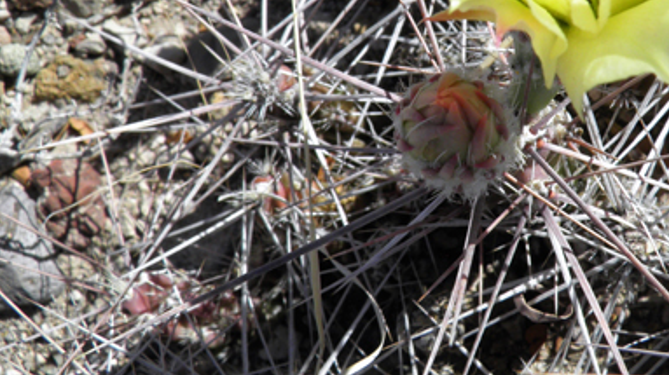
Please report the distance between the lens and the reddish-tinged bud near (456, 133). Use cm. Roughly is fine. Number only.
13
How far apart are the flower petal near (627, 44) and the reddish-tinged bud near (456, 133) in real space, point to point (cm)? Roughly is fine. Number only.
3
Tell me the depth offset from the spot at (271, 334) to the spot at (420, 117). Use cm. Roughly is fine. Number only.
-5
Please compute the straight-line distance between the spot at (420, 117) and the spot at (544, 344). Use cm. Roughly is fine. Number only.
7
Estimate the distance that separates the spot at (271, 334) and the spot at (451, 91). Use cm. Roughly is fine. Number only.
8
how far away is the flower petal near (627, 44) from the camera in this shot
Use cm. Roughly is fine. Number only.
11
